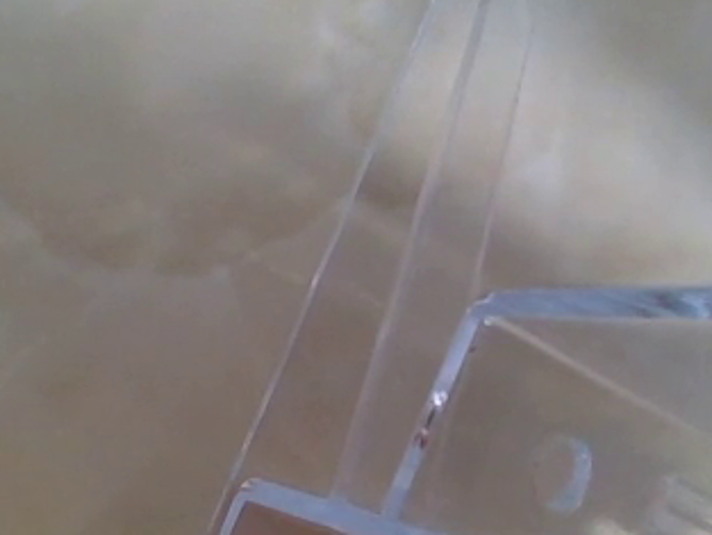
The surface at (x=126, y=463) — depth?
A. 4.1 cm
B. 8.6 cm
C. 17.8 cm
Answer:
B
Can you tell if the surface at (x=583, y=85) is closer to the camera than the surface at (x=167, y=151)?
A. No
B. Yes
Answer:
A
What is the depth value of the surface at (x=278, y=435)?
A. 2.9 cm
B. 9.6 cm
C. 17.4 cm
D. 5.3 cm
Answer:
B
